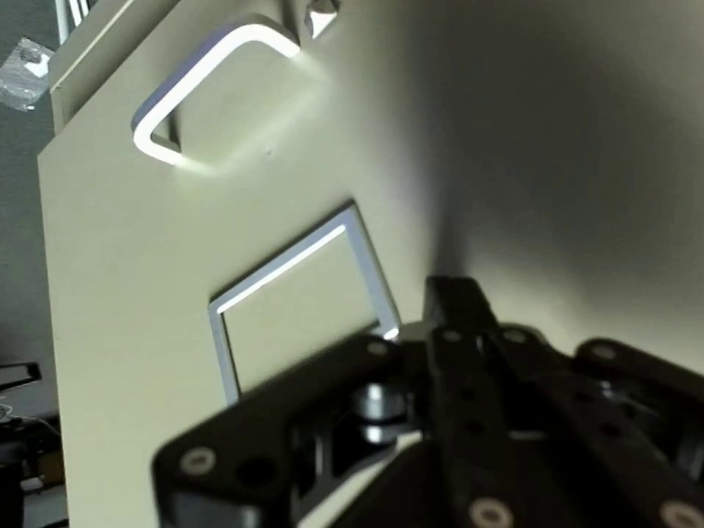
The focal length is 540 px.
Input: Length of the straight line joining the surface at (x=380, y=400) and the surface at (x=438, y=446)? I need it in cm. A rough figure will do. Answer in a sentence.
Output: Going straight from the surface at (x=380, y=400) to the surface at (x=438, y=446) covers 3 cm.
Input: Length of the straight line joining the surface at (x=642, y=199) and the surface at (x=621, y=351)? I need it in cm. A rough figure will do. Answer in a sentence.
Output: Going straight from the surface at (x=642, y=199) to the surface at (x=621, y=351) covers 11 cm.
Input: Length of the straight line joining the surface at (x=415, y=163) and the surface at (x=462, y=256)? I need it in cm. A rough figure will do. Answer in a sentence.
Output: Going straight from the surface at (x=415, y=163) to the surface at (x=462, y=256) covers 5 cm.
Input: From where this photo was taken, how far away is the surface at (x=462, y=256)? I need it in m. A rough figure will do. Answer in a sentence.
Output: The distance between the lens and the surface at (x=462, y=256) is 0.25 m.
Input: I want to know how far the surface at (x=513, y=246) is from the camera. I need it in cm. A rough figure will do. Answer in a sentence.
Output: Measured from the camera, the surface at (x=513, y=246) is 24 cm away.
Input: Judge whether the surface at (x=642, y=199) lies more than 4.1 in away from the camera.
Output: yes
